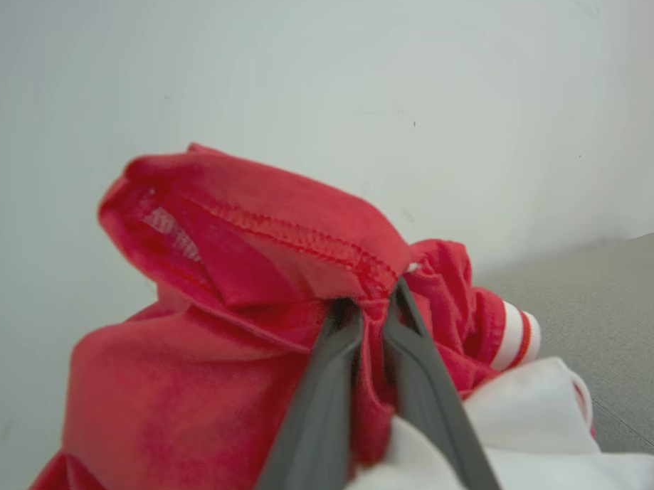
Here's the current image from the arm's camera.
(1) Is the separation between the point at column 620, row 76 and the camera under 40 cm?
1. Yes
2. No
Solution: 2
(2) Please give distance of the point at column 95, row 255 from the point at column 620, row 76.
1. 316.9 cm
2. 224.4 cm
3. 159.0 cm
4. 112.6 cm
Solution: 4
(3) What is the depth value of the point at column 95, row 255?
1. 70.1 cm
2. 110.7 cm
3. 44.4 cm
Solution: 3
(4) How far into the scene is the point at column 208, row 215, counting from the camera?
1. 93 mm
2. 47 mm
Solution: 1
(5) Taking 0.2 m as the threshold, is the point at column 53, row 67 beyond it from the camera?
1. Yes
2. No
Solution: 1
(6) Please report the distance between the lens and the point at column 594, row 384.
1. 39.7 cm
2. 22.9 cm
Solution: 1
